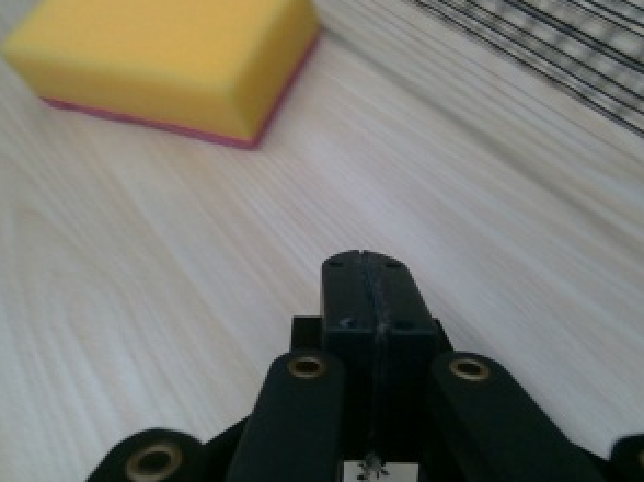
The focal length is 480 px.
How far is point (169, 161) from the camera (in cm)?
18.5
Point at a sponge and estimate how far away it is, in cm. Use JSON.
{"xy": [178, 62], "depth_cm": 16.6}
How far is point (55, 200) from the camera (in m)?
0.185
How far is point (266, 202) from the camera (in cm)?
16.7
